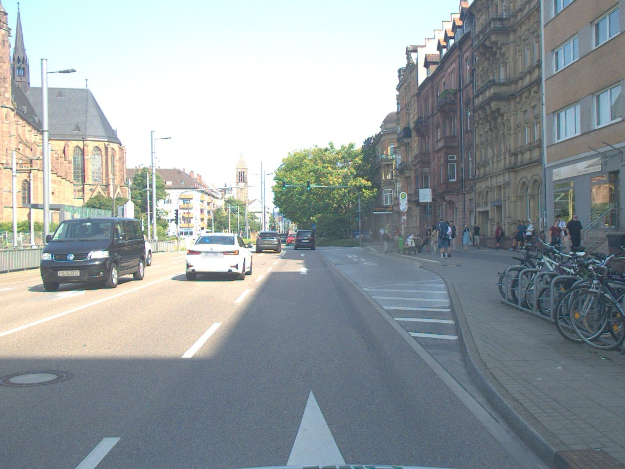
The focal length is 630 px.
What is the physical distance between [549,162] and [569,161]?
2389 mm

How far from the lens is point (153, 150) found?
47.9 metres

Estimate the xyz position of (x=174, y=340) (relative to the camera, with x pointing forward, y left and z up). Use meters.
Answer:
(8.89, 1.94, -1.41)

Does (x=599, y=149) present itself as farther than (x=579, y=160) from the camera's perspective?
No

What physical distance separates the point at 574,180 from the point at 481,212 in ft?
55.9

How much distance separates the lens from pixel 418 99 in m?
69.9

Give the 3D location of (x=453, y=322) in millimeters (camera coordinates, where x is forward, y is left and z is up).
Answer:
(10381, -2321, -1379)

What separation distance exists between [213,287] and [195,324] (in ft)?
22.5

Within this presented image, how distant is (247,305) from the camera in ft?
42.7

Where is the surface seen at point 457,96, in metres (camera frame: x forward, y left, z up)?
(51.45, -11.90, 10.75)

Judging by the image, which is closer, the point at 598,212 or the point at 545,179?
the point at 598,212

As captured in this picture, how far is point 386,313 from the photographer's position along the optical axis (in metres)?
11.7

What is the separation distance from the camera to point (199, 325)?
10.1m

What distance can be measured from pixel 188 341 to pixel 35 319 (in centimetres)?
376

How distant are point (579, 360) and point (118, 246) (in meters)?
13.9

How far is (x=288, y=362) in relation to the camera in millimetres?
7363

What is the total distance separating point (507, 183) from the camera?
128 ft

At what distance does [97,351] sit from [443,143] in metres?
46.9

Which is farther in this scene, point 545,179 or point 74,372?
point 545,179

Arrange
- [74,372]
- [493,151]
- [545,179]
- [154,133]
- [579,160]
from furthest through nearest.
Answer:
1. [154,133]
2. [493,151]
3. [545,179]
4. [579,160]
5. [74,372]

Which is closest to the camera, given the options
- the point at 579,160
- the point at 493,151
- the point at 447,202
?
the point at 579,160

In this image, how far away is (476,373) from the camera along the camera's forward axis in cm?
675

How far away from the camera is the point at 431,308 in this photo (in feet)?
39.8
